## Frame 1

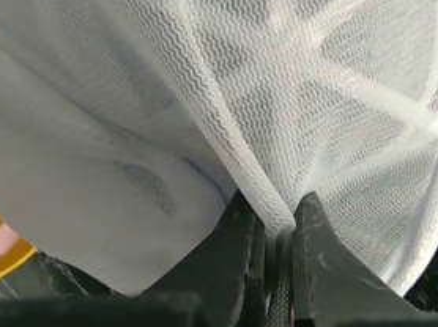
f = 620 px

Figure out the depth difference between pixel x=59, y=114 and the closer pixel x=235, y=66 approximately 2.1 cm
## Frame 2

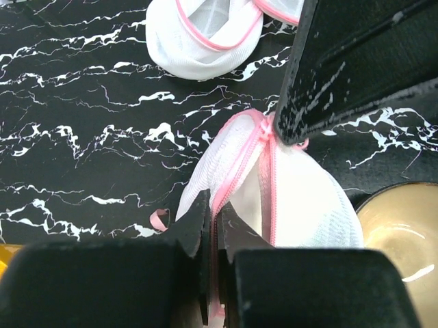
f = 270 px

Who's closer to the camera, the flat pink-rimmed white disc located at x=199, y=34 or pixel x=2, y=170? the flat pink-rimmed white disc located at x=199, y=34
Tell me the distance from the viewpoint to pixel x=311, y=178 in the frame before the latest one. approximately 13.2 cm
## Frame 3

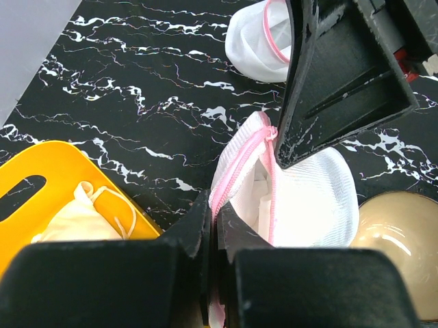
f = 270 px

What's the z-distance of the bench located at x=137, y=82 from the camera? approximately 46.0 cm
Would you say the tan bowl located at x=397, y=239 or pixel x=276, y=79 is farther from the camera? pixel x=276, y=79
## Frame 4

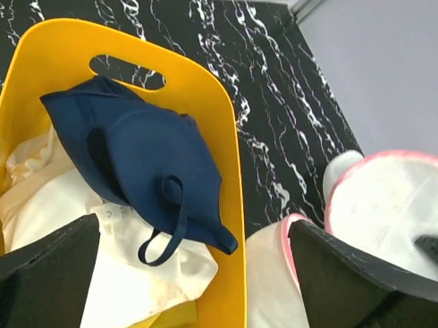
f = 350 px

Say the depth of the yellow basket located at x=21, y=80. approximately 28.5 cm
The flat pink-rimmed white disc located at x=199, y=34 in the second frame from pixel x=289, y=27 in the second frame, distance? approximately 13.9 cm
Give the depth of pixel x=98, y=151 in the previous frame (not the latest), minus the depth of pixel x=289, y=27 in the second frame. 7.2 cm
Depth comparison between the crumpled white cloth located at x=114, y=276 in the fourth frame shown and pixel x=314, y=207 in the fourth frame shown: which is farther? pixel x=314, y=207 in the fourth frame shown
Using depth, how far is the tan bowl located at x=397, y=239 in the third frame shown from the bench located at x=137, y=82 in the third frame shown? approximately 45.0 cm
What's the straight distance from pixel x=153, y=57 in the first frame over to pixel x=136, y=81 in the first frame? approximately 0.9 cm
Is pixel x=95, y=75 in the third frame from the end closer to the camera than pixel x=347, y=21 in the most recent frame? yes
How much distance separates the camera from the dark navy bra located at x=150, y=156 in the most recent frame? approximately 27.9 cm
